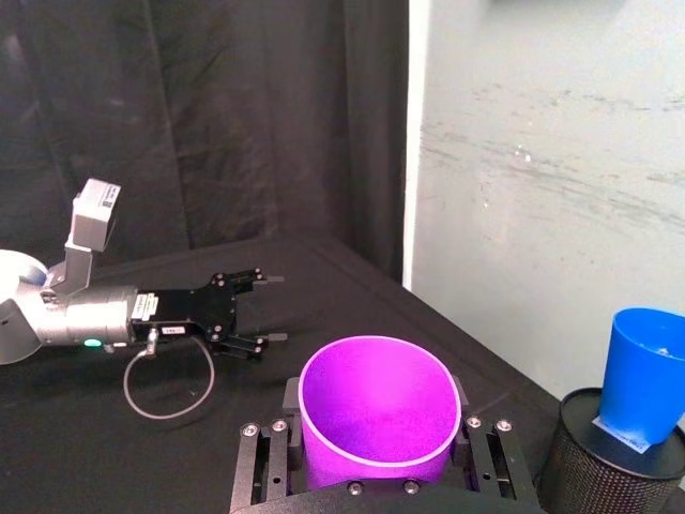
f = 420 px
**Question:** Range to point x=377, y=310?
**Answer:** About 637 mm.

**Question:** Can you tell how much farther the camera is from point x=178, y=354 than from point x=534, y=411?
**Answer:** About 89 mm.

**Question:** Find the distance between point x=426, y=154 and the camera.
**Answer:** About 1006 mm.

**Question:** How far back from the lens is point x=654, y=135?
**Answer:** About 558 mm.

**Question:** In this picture, how far from the camera is point x=75, y=63?
**Answer:** About 643 mm.

